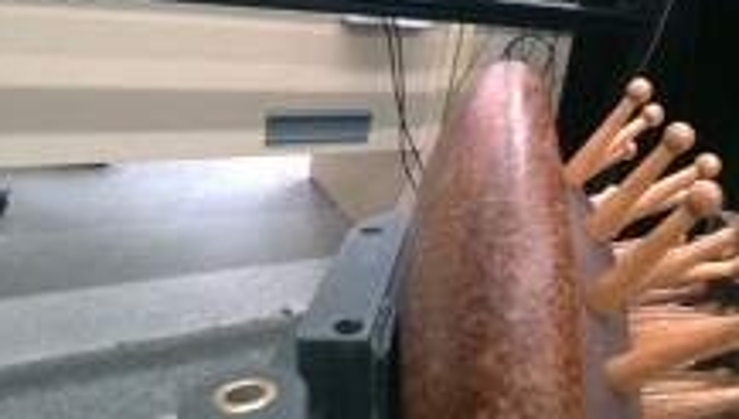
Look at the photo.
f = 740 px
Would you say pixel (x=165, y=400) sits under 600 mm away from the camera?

no

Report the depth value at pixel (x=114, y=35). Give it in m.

roughly 1.232 m

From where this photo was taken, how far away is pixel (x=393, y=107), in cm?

roughly 149.7 cm

